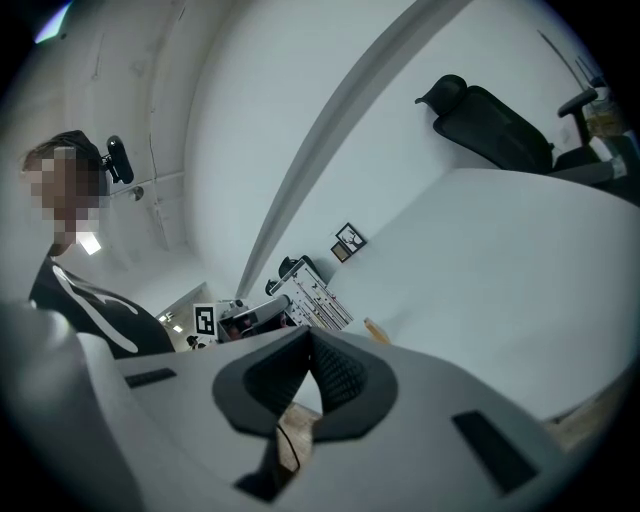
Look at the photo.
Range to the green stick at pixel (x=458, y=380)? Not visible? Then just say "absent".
absent

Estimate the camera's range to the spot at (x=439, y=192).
0.525 m.

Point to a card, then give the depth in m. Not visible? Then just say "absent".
(x=316, y=297), 0.263 m

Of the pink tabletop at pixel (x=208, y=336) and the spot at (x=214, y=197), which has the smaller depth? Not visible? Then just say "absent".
absent

